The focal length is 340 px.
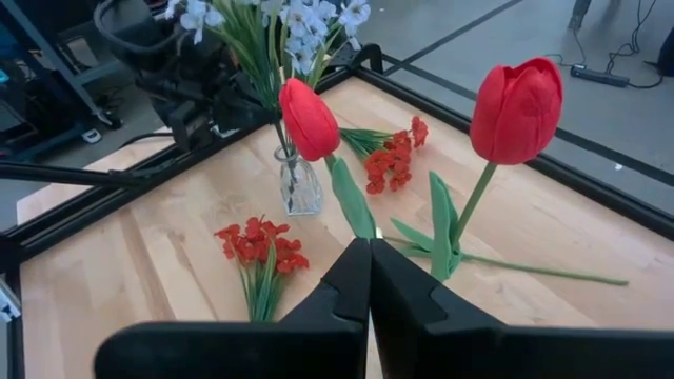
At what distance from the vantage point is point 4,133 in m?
2.158

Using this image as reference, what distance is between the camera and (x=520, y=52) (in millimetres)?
2331

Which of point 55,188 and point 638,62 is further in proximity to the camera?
point 638,62

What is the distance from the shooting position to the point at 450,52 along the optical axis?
2.485m

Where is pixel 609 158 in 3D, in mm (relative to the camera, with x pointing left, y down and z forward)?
(-1289, -161, 1614)

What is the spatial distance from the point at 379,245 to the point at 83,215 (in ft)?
2.212

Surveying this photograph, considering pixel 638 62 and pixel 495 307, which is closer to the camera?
pixel 495 307

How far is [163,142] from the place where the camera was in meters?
0.715

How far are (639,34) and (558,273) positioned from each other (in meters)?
2.715

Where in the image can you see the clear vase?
[297,182]

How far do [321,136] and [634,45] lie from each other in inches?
112.39

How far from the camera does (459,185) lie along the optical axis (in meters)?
0.525

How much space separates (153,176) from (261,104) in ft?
1.056

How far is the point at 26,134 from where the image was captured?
222.6cm

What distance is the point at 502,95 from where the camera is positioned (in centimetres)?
13.6

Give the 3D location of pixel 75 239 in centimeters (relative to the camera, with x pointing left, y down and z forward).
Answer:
(45.3, 8.1, 58.0)

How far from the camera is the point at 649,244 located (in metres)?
0.415

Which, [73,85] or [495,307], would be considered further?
[73,85]
